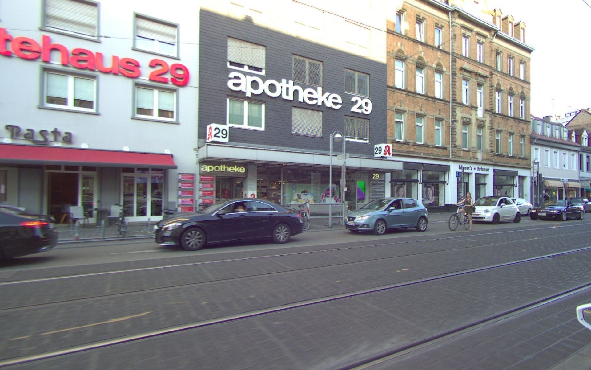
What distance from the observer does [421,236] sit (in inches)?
390

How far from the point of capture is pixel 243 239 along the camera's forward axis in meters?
9.83

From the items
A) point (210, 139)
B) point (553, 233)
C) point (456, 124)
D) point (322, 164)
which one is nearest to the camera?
point (553, 233)

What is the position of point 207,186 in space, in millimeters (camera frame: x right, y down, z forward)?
(-4679, -28, 15626)

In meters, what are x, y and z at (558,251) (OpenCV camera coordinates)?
(6.36, 1.50, 7.40)

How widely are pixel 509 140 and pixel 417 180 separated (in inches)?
572

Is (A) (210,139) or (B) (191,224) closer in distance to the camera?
(B) (191,224)

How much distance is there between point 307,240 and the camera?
378 inches

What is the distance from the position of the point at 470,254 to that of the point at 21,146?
51.5 ft

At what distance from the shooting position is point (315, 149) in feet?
61.8

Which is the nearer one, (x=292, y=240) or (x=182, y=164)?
(x=292, y=240)

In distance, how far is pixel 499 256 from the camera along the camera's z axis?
266 inches

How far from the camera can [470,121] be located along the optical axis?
26899 millimetres

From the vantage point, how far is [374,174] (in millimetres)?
21278

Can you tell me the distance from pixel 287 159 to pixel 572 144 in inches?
1611

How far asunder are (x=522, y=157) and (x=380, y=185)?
2078 cm

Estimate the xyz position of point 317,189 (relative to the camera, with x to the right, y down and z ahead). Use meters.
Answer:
(1.28, 0.13, 19.48)

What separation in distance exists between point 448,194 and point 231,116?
62.9 feet

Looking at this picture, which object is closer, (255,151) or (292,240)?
(292,240)

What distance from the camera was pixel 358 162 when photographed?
1858cm

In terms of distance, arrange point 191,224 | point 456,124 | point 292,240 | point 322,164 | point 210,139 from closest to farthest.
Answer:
point 191,224 → point 292,240 → point 210,139 → point 322,164 → point 456,124

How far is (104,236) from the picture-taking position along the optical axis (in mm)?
10542

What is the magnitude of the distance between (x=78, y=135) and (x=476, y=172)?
3094 centimetres
